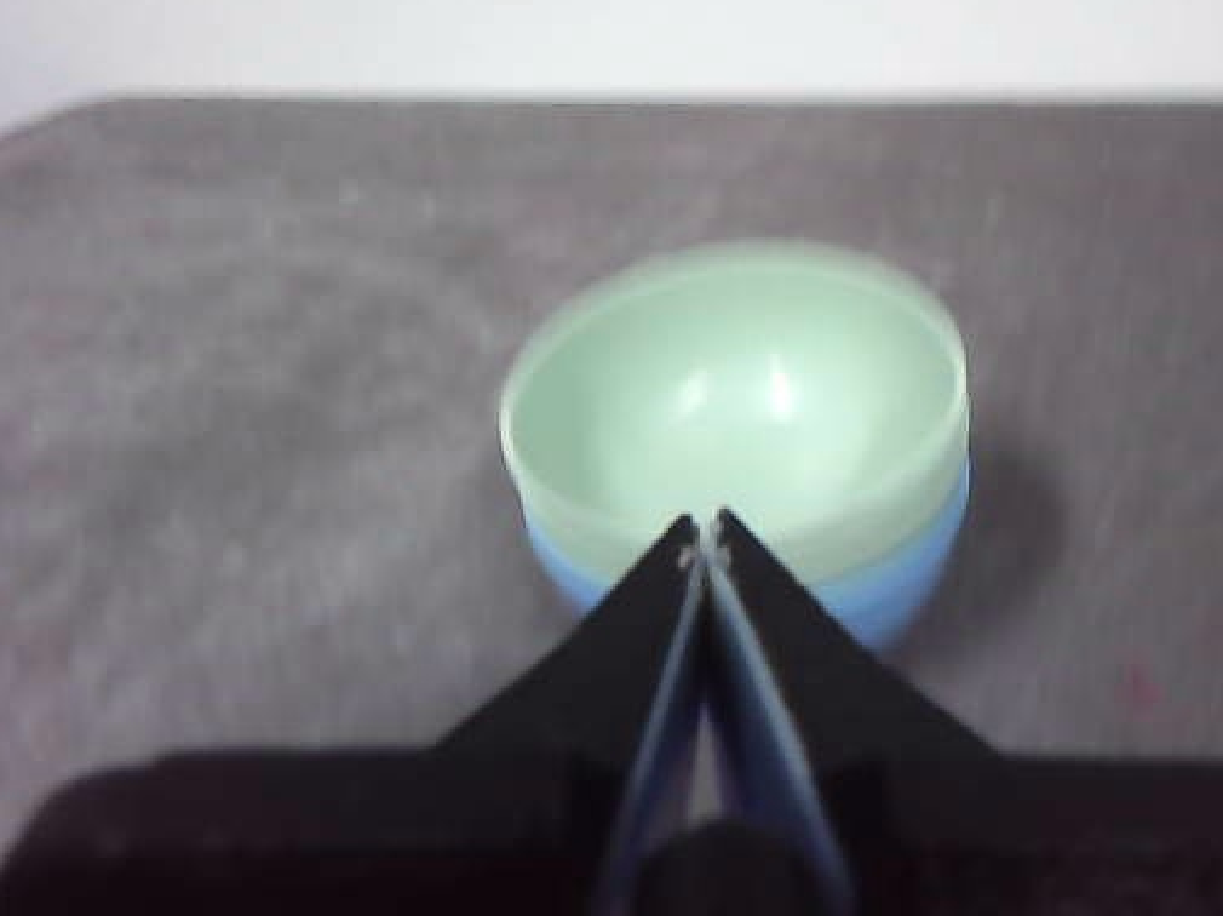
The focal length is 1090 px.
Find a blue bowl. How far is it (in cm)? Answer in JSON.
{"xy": [904, 575], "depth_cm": 28.9}
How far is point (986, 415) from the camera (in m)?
0.436
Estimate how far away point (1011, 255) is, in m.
0.549
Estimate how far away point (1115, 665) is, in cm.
32.4
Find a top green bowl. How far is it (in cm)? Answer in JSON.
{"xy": [737, 393], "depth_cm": 39.0}
